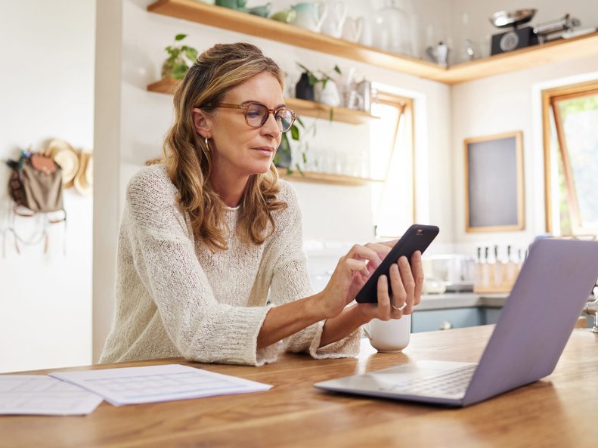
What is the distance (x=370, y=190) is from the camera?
14.8 feet

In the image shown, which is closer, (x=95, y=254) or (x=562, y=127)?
(x=95, y=254)

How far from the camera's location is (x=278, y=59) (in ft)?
13.2

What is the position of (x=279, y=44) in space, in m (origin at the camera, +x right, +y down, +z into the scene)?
(-0.11, -1.03, 4.03)

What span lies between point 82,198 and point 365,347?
12.5 feet

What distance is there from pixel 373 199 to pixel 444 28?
1444mm

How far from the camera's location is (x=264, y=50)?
395 centimetres

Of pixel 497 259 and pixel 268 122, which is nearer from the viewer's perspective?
pixel 268 122

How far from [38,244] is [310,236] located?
188cm

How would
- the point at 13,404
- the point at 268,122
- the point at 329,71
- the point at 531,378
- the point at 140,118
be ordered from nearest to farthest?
the point at 13,404
the point at 531,378
the point at 268,122
the point at 140,118
the point at 329,71

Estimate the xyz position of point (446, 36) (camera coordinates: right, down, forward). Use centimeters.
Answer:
(109, -139, 522)

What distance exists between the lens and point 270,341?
1.36 m

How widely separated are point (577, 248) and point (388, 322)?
0.59m

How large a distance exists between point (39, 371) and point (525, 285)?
2.69 feet

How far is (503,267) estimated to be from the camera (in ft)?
14.2

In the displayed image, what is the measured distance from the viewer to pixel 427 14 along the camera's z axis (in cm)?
509

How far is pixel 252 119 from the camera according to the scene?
1.70 m

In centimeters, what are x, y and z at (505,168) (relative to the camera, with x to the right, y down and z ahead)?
(142, -39, 483)

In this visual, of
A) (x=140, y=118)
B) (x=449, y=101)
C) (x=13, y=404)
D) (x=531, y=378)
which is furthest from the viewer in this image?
(x=449, y=101)

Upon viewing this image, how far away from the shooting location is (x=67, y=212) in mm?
4973

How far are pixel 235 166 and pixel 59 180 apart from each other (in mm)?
3246

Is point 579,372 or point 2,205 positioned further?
point 2,205

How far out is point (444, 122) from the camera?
5.13m
